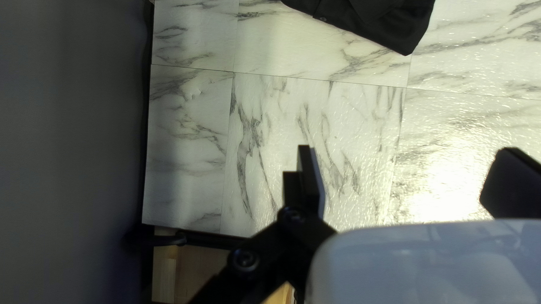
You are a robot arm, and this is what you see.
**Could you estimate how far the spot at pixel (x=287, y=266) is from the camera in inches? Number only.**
4.0

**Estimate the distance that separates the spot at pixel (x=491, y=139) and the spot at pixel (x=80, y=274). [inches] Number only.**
28.3

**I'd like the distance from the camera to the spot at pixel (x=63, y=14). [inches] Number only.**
15.3

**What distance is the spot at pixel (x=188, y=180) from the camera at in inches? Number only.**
23.1

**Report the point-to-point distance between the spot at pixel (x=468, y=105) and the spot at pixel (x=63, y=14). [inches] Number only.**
24.6

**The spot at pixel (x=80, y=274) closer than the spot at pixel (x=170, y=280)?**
Yes.

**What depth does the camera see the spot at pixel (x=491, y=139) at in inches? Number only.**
20.7

